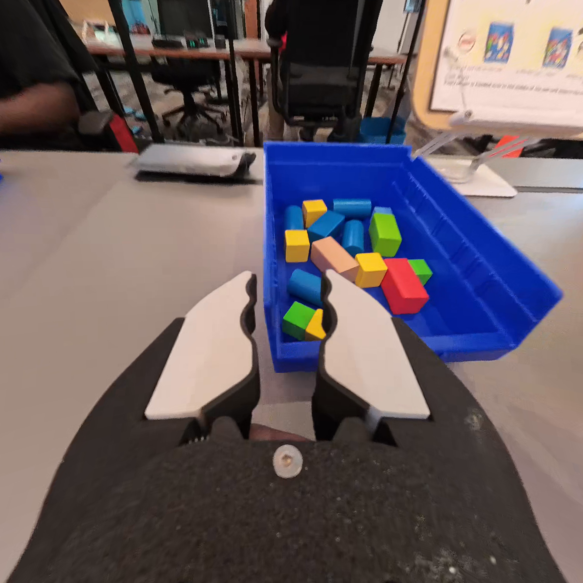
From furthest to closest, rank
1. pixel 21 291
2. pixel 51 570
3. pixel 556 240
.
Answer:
1. pixel 556 240
2. pixel 21 291
3. pixel 51 570

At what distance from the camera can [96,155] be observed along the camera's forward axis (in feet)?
1.741

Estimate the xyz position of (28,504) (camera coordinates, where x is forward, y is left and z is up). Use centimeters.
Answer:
(16.6, 17.8, -14.4)

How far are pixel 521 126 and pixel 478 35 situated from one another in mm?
140

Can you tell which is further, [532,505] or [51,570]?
[532,505]

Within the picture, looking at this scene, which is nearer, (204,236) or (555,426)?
(555,426)

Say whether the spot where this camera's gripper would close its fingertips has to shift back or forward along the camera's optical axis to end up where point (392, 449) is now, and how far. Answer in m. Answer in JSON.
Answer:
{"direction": "back", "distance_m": 0.092}

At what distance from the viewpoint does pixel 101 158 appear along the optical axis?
51.9 cm

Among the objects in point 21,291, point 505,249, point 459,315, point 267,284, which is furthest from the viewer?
point 21,291

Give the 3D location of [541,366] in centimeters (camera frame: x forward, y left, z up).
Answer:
(24.8, -25.4, -7.7)

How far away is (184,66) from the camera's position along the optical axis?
190.0 cm

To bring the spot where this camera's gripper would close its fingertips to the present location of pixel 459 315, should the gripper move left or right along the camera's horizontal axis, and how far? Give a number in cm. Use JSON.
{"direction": "right", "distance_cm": 17.6}

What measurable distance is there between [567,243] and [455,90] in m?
0.297

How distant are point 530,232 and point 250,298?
1.718 feet

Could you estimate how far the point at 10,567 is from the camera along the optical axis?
5.79 inches

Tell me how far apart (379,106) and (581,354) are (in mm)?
4361

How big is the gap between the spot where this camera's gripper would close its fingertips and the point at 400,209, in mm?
291

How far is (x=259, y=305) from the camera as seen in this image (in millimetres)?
284

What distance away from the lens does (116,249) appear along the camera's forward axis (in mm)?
334

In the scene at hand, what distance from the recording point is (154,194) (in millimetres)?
427

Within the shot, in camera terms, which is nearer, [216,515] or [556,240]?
[216,515]

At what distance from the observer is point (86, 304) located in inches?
10.76

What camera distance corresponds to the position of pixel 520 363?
0.250m

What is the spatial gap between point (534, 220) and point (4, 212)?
2.853 ft

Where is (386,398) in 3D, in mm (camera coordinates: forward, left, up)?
(65, -25, -28)

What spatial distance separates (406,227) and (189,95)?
2.922 meters

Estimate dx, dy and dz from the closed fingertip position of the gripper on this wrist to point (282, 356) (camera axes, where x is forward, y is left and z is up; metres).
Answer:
(0.042, 0.005, -0.059)
